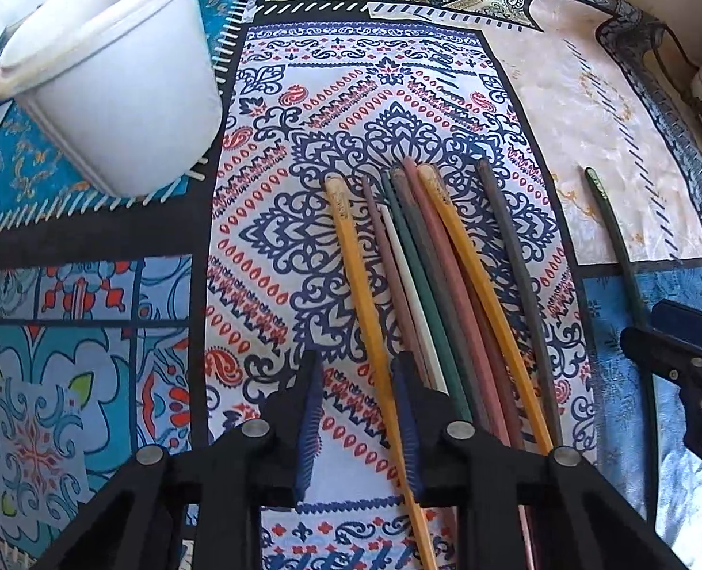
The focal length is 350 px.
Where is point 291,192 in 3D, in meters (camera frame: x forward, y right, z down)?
(0.152, -0.027, -0.041)

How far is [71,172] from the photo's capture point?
0.150 m

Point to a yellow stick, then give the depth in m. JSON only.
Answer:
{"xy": [359, 272], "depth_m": 0.140}

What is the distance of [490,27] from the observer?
0.693 ft

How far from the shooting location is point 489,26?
211 mm

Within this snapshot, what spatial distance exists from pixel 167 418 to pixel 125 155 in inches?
4.29

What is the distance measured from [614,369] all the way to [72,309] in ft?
0.866

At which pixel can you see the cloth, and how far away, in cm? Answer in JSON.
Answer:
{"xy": [72, 364], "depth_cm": 12.2}

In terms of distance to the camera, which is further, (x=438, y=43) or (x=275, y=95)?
(x=438, y=43)

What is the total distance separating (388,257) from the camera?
0.144m

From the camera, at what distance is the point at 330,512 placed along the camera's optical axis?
11.4 cm

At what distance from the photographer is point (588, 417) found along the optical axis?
0.424ft

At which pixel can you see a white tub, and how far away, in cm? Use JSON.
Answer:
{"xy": [124, 71], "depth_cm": 8.5}

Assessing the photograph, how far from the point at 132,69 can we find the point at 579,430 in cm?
23.1

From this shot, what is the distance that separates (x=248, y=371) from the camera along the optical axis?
5.08 inches

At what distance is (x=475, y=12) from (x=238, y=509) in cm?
34.0

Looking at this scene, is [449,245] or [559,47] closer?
[449,245]

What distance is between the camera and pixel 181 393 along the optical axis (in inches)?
4.88

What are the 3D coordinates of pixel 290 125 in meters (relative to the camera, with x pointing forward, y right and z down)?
(0.166, -0.031, -0.081)
